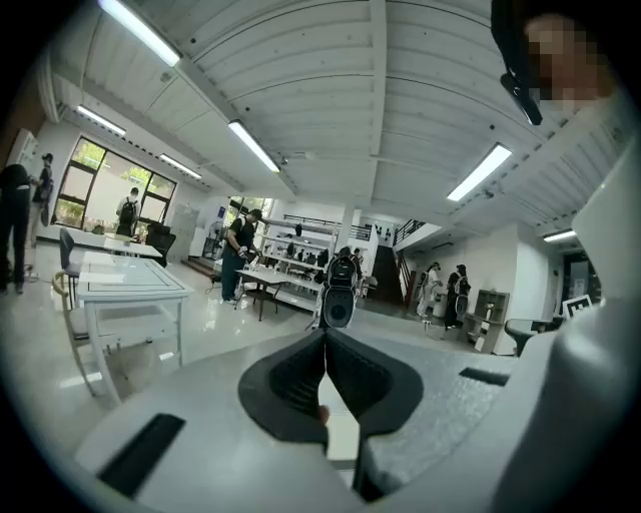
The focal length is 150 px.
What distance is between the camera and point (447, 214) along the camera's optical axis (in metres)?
2.945

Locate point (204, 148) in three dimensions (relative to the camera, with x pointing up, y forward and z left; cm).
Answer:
(216.5, 222.6, 237.5)

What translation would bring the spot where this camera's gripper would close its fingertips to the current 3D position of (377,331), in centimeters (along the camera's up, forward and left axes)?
(-148.7, 268.7, -110.7)

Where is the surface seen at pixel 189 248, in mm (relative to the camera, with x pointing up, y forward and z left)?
(203, 3833, 4115)

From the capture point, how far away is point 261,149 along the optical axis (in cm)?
185.5

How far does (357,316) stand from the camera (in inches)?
130.65

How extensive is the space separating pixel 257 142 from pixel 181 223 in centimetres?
370.1

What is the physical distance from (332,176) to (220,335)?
3.179 m

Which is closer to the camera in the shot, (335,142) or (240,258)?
(335,142)

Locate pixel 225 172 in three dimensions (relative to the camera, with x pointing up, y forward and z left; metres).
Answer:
(2.109, 3.199, 2.451)

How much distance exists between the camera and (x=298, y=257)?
3279mm

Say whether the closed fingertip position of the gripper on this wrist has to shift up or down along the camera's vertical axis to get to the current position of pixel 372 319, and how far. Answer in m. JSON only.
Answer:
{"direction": "down", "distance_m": 1.408}

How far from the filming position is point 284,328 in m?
2.120

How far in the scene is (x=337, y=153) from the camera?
2.139 metres

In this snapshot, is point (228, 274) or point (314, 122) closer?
point (314, 122)

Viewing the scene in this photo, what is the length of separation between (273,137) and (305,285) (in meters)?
2.747

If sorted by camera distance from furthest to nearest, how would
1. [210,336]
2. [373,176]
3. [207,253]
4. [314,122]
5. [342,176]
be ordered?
[207,253]
[342,176]
[373,176]
[314,122]
[210,336]

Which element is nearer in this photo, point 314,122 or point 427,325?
point 314,122

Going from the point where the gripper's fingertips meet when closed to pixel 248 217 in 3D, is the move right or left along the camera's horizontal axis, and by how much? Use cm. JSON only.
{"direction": "left", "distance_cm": 127.4}

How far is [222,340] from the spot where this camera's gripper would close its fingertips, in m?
1.935

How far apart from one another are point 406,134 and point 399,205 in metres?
1.957

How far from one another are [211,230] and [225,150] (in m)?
2.893

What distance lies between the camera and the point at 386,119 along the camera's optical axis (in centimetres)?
133.9

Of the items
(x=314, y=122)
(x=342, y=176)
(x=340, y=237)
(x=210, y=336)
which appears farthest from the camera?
(x=340, y=237)

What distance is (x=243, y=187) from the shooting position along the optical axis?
3.895 m

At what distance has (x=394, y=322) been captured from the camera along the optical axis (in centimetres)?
310.0

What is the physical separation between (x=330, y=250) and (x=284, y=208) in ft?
8.587
